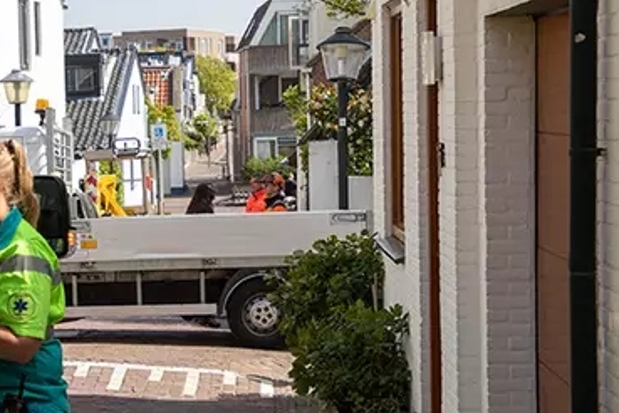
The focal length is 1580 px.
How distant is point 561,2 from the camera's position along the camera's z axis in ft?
21.6

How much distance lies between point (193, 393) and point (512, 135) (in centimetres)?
645

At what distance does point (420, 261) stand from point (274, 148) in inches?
2594

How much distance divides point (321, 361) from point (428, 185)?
142 cm

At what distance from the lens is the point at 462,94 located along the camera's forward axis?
779cm

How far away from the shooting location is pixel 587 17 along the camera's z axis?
499 cm

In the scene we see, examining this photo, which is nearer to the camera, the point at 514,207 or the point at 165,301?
the point at 514,207

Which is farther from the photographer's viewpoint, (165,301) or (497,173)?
(165,301)

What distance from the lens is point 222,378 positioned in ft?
47.2

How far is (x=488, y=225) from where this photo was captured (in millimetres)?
7549

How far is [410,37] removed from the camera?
9.76 m

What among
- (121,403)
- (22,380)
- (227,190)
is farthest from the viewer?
(227,190)

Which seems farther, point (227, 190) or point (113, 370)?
point (227, 190)

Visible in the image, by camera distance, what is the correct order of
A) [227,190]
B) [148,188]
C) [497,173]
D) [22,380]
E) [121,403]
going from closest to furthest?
[22,380] → [497,173] → [121,403] → [148,188] → [227,190]

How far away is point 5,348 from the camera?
16.0ft

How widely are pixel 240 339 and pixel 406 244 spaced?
291 inches

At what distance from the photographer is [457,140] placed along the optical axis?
7824 mm

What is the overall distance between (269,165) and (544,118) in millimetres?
52196

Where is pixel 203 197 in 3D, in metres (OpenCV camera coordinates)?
(-1.50, -0.13, 22.35)

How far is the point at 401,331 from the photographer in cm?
1007

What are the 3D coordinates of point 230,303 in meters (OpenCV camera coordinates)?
(-0.85, 1.04, 17.03)

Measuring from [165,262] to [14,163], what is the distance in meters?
11.8

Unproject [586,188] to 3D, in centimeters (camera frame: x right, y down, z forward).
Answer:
(87, -5, 507)
